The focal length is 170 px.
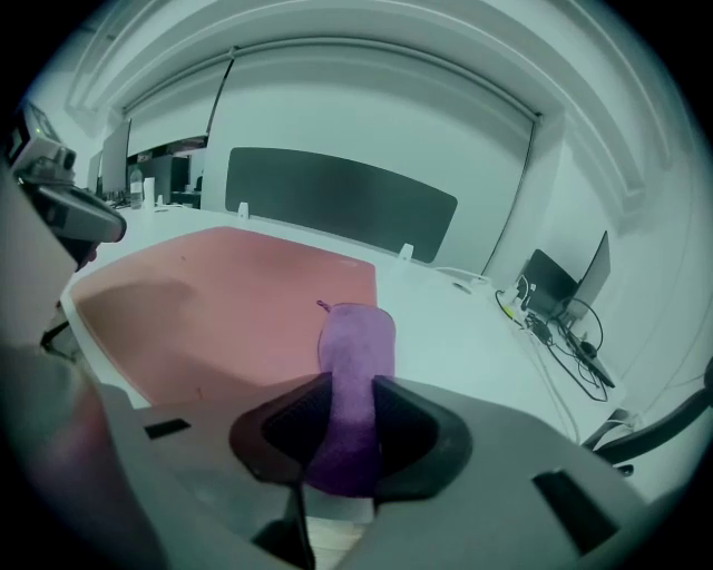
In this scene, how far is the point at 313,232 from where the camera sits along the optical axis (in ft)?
1.763

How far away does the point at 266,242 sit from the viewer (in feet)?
1.136

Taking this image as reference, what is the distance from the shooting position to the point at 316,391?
0.085 metres

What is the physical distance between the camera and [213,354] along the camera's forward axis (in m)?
0.107

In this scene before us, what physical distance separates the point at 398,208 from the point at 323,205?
232mm

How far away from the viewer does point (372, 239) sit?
530 mm

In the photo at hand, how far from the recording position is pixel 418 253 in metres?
0.537

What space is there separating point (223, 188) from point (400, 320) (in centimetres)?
110.1

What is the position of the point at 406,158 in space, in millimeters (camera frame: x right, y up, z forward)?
(216, 579, 610)

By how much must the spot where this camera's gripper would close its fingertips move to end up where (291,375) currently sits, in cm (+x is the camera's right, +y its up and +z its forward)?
(-4.8, -1.8, 2.1)

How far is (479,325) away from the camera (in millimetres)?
280

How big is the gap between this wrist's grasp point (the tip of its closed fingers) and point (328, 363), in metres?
0.015

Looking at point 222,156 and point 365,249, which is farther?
point 222,156

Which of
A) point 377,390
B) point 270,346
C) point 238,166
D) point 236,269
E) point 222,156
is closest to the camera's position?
point 377,390

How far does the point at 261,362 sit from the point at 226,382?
0.031 metres

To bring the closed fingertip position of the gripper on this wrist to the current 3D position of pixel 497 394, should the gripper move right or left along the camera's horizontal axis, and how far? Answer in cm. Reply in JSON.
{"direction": "right", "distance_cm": 16.9}

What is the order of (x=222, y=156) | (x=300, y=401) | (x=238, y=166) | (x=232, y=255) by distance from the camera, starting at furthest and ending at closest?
(x=222, y=156)
(x=238, y=166)
(x=232, y=255)
(x=300, y=401)

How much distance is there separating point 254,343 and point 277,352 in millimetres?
23

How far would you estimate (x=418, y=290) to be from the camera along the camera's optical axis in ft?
1.136

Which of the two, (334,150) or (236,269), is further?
(334,150)

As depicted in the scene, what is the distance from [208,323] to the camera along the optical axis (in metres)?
0.129

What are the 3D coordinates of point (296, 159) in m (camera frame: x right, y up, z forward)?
(-0.183, 0.403, 0.424)

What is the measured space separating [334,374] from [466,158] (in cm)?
95.8

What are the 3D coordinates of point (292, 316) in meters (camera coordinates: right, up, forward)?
(-0.069, -0.028, 0.173)

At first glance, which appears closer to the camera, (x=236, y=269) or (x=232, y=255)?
(x=236, y=269)

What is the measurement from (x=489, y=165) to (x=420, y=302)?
84.5 centimetres

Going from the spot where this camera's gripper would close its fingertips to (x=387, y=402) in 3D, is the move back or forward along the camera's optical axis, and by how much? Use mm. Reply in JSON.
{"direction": "back", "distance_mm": 24}
